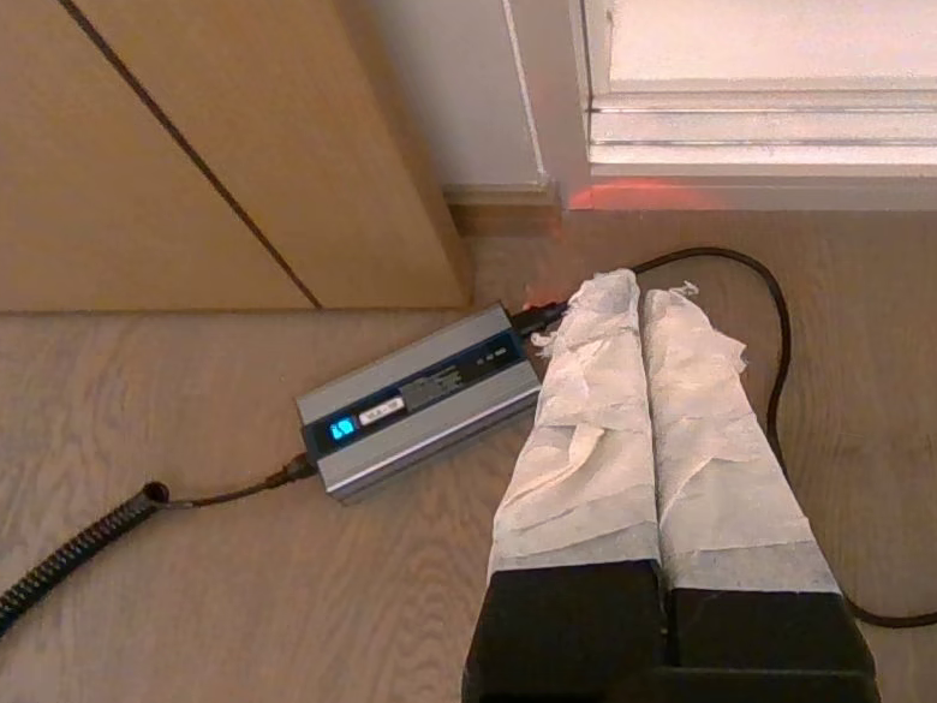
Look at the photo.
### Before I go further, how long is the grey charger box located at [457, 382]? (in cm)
22.3

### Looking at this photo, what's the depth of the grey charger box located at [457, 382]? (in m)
0.755

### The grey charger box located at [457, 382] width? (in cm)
10.8

